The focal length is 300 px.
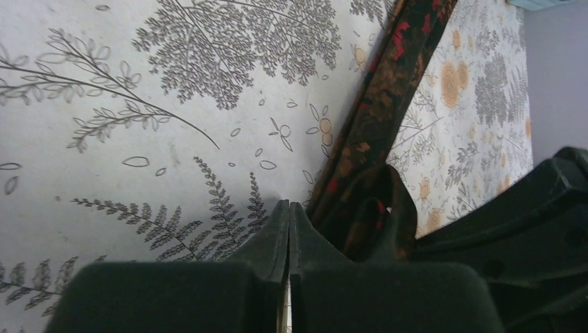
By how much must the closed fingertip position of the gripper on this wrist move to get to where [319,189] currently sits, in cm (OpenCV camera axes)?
(1.6, -0.8, 2.0)

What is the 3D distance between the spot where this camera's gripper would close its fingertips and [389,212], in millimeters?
51

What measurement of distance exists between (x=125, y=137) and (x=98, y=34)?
0.116ft

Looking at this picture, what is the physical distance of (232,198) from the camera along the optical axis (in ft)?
0.441

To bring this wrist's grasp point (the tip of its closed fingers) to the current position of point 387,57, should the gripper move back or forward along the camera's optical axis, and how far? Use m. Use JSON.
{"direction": "forward", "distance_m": 0.050}

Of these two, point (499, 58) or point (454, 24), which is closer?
point (454, 24)

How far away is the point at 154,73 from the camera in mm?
112

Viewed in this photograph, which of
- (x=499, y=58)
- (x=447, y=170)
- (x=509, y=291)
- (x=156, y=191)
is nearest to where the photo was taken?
(x=156, y=191)

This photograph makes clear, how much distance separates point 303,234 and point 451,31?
305mm

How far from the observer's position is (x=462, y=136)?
0.324 meters

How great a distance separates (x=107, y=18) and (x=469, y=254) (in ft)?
0.589

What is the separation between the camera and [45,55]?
0.091 meters

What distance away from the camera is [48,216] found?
3.59 inches

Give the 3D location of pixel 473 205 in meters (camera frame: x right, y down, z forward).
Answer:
(0.210, 0.042, 0.348)

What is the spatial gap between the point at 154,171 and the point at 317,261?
72 millimetres

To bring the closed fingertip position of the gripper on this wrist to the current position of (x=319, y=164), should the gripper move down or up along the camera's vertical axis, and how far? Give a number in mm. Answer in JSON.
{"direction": "up", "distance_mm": 22}

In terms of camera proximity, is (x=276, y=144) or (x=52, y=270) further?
(x=276, y=144)

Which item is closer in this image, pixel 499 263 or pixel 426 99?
pixel 499 263

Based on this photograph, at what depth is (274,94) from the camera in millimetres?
150

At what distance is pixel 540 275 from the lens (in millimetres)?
116

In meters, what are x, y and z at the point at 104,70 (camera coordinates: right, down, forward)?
(-0.065, -0.034, 0.101)

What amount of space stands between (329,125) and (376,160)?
37 mm

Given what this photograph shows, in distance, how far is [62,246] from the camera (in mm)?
93

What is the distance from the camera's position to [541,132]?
0.603 meters

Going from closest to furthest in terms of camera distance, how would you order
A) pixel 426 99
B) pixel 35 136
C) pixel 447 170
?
pixel 35 136
pixel 426 99
pixel 447 170

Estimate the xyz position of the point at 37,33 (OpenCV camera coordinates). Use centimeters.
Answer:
(-7.8, -4.1, 8.9)

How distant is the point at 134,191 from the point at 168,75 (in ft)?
0.152
